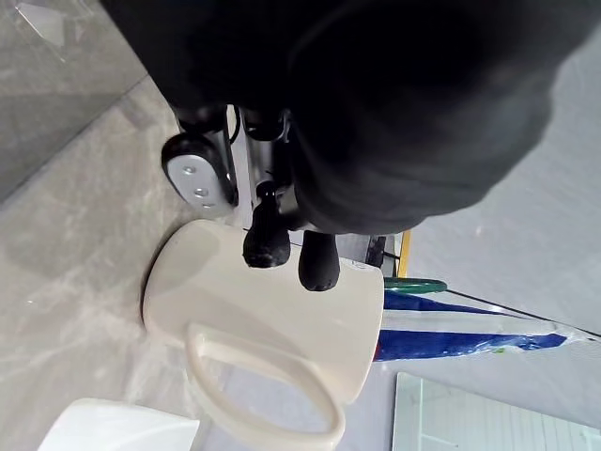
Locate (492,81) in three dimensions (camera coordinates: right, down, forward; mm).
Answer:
(28, -23, 43)

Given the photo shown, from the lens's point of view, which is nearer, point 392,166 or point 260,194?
point 392,166

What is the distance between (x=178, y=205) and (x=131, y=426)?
0.401 feet

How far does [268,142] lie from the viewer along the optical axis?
0.297ft

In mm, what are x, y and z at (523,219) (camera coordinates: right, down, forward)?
(577, -45, 768)

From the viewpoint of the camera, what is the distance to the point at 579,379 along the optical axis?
0.561 metres

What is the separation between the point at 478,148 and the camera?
0.052 m

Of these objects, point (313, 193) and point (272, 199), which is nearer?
point (313, 193)

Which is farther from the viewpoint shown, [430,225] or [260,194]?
[430,225]

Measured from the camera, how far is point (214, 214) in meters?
0.109

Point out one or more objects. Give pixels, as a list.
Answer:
- mug [273, 319]

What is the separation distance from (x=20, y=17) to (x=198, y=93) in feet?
0.172

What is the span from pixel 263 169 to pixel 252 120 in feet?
0.059

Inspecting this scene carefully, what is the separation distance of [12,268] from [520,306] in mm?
833

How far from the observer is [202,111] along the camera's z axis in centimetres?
7.4

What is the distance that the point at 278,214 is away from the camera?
102mm

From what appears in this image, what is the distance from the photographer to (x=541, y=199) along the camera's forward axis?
0.803 meters

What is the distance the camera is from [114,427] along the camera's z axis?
0.445ft
